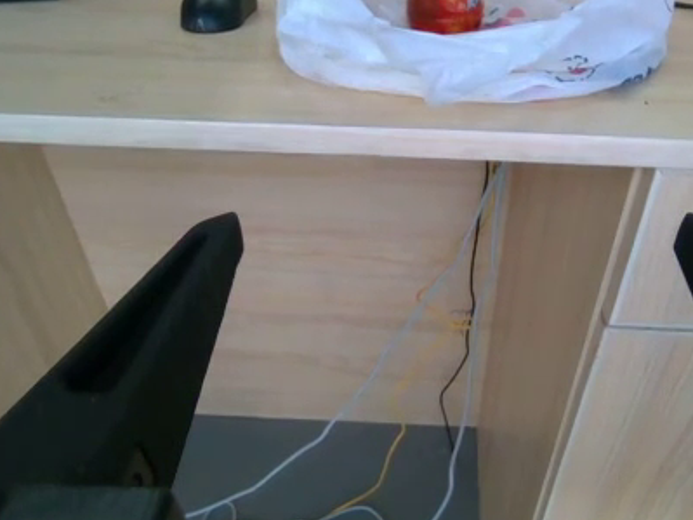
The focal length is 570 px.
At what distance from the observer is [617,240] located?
0.377 meters

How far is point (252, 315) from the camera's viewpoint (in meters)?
1.151

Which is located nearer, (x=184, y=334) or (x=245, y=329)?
(x=184, y=334)

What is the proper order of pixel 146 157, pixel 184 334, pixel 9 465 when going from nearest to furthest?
pixel 9 465 < pixel 184 334 < pixel 146 157

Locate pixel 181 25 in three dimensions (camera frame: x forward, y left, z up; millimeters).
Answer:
(509, 140, 202)

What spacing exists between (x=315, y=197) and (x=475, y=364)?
0.457 meters

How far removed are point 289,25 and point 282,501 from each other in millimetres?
1077

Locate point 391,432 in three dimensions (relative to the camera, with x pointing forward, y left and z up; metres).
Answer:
(1.249, -0.101, -0.376)

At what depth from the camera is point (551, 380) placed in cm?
54.7

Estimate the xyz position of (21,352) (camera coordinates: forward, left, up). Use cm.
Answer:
(97.2, 50.7, -14.5)

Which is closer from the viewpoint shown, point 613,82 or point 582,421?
point 613,82

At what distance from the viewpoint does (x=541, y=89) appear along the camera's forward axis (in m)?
0.344

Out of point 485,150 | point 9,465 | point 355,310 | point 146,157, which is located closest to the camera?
point 9,465

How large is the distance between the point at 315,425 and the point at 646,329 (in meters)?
0.975

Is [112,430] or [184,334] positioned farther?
[184,334]

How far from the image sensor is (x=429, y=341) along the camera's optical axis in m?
1.100

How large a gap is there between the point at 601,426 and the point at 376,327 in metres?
0.651

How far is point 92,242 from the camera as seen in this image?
3.597 feet

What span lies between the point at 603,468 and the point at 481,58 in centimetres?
41.7

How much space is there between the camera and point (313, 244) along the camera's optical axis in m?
1.014

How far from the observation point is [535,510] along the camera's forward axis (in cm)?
60.3

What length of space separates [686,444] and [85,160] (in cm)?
94.2

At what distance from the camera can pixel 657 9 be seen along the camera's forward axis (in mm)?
393
